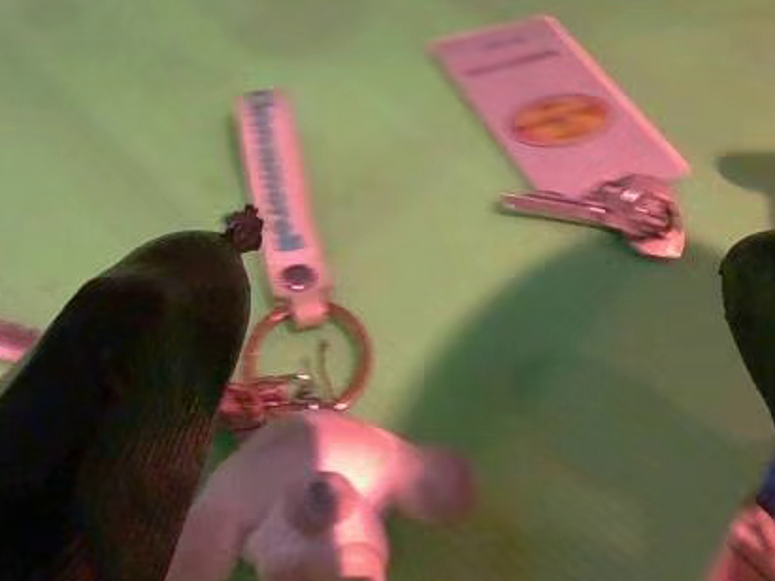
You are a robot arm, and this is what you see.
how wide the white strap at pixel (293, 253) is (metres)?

0.013 m.

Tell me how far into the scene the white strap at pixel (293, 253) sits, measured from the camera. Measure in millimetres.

196 mm.

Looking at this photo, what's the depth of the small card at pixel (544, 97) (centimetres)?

26.3 cm.

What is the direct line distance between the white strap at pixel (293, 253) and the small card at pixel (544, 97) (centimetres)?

11.0 cm.

